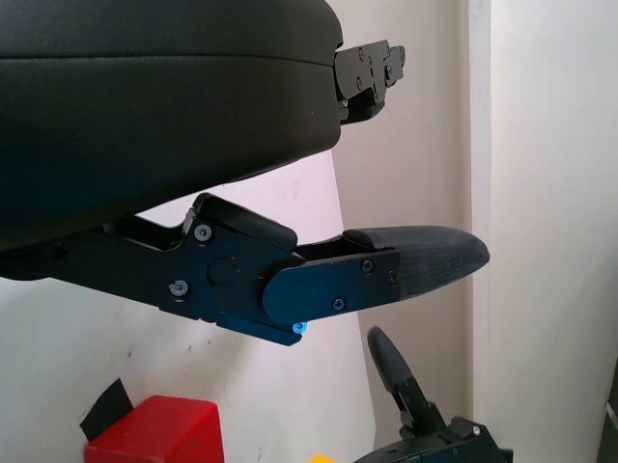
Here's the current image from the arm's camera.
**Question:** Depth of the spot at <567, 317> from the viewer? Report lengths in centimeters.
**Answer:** Approx. 49.6 cm.

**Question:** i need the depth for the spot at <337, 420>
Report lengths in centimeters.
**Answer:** Approx. 46.3 cm.

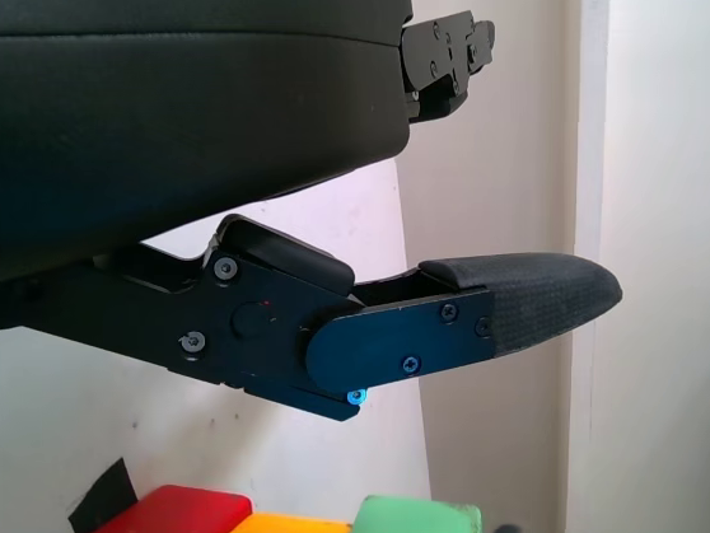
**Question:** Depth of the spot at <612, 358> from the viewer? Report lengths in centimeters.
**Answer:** Approx. 49.9 cm.

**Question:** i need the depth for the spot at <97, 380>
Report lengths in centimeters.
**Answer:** Approx. 16.0 cm.

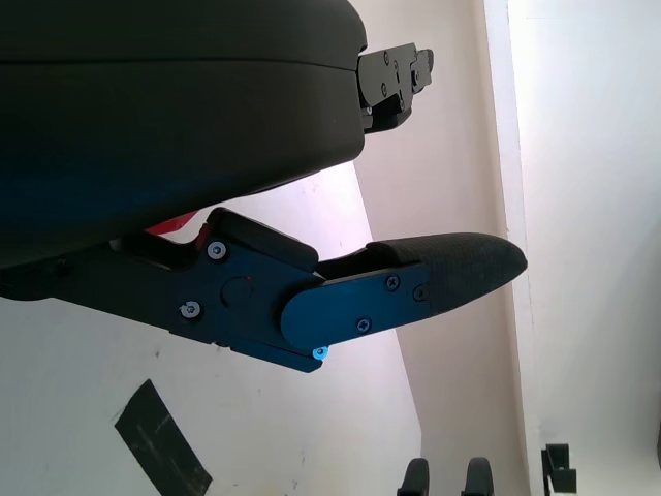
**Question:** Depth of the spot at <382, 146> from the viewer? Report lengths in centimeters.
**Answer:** Approx. 46.4 cm.

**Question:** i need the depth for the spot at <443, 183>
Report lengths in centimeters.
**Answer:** Approx. 47.0 cm.

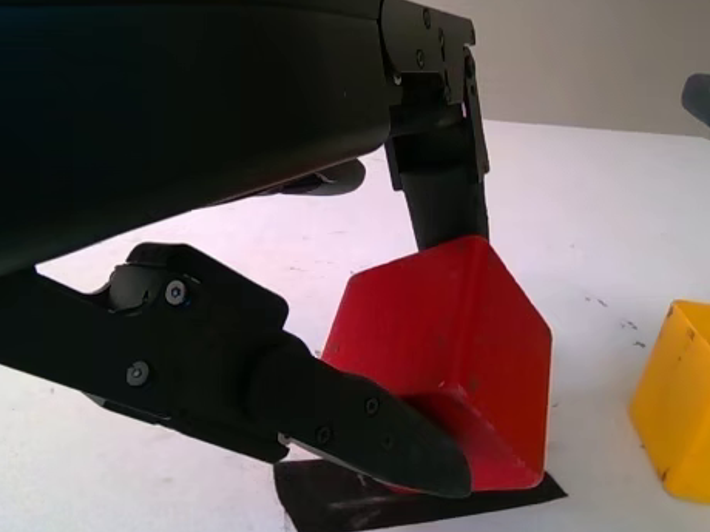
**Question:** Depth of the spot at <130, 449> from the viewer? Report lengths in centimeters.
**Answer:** Approx. 16.4 cm.

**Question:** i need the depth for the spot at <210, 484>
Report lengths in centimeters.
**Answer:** Approx. 15.8 cm.

